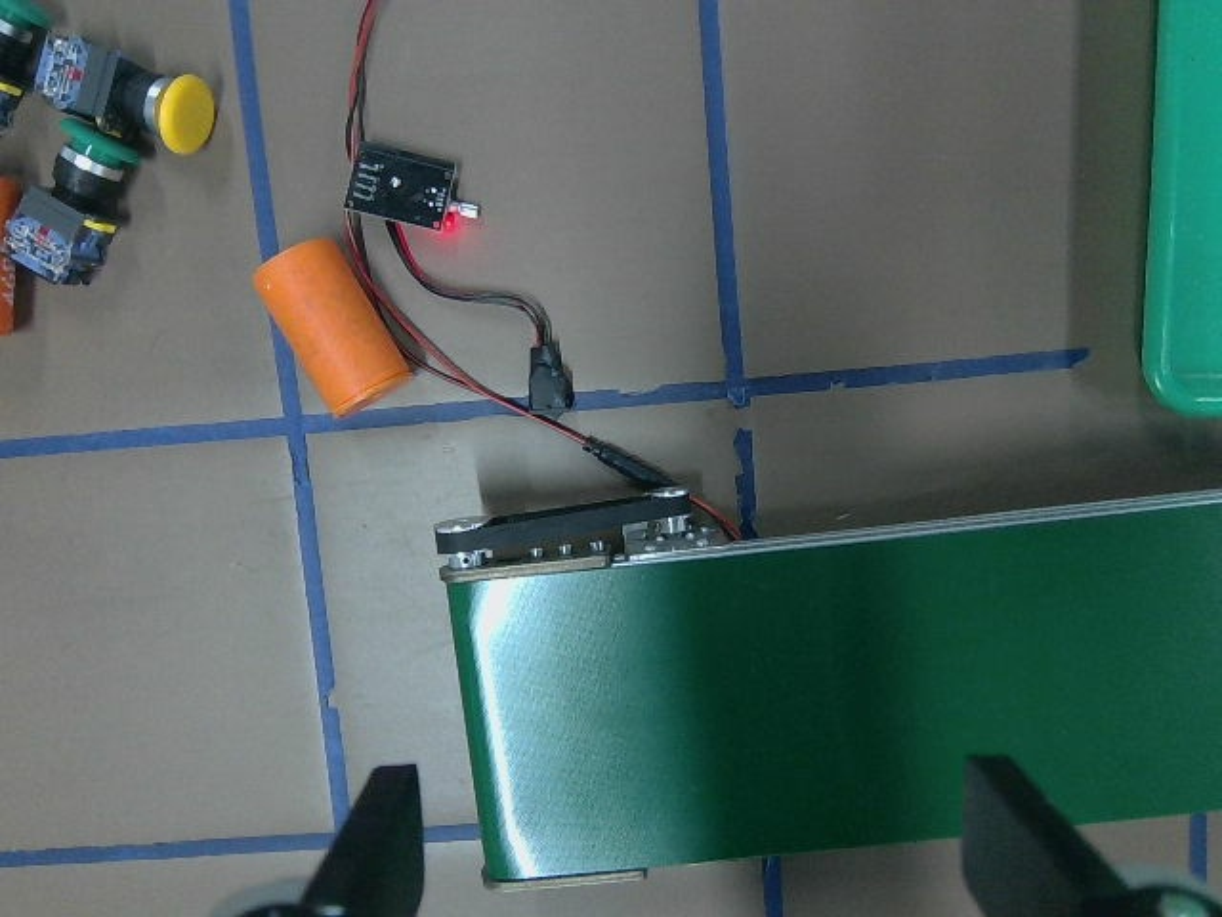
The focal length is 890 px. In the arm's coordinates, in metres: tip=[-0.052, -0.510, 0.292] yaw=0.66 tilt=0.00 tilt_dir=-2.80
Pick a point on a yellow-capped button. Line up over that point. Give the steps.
Yellow-capped button: pixel (188, 106)
Where the gripper would land: (650, 532)
Offset right in the image ≈ -0.212 m
Offset up in the image ≈ 0.199 m
Image right, in the arm's axes = (cos(yaw), sin(yaw)) = (cos(0.66), sin(0.66)) = (0.790, 0.613)
Image up, in the arm's axes = (-sin(yaw), cos(yaw)) = (-0.613, 0.790)
Move = offset right · image right + offset up · image up = -0.212 · (0.790, 0.613) + 0.199 · (-0.613, 0.790) = (-0.289, 0.027) m
Target = tip + move = (-0.052, -0.510) + (-0.289, 0.027) = (-0.341, -0.483) m
Distance to move = √((-0.289)² + 0.027²) = 0.290 m
Already lined up (within 0.02 m)? 0.290 ≥ 0.02, so no
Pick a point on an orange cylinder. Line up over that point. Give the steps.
Orange cylinder: pixel (316, 300)
Where the gripper would land: (650, 532)
Offset right in the image ≈ -0.155 m
Offset up in the image ≈ 0.107 m
Image right, in the arm's axes = (cos(yaw), sin(yaw)) = (cos(0.66), sin(0.66)) = (0.790, 0.613)
Image up, in the arm's axes = (-sin(yaw), cos(yaw)) = (-0.613, 0.790)
Move = offset right · image right + offset up · image up = -0.155 · (0.790, 0.613) + 0.107 · (-0.613, 0.790) = (-0.188, -0.010) m
Target = tip + move = (-0.052, -0.510) + (-0.188, -0.010) = (-0.240, -0.520) m
Distance to move = √((-0.188)² + (-0.010)²) = 0.188 m
Already lined up (within 0.02 m)? 0.188 ≥ 0.02, so no
